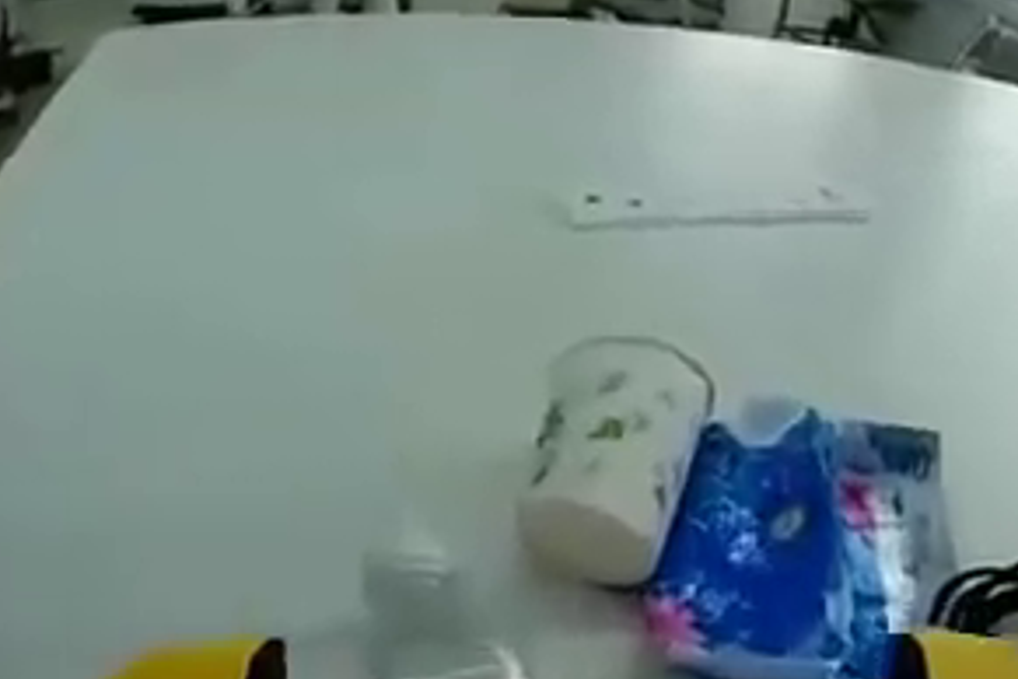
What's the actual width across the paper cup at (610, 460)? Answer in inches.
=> Around 2.1 in
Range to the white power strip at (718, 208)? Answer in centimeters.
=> Around 56.2 cm
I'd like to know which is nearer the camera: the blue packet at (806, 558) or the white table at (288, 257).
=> The blue packet
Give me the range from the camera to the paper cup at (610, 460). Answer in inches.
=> Around 9.9 in
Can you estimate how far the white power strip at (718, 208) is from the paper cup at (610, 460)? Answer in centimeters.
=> Around 35.2 cm
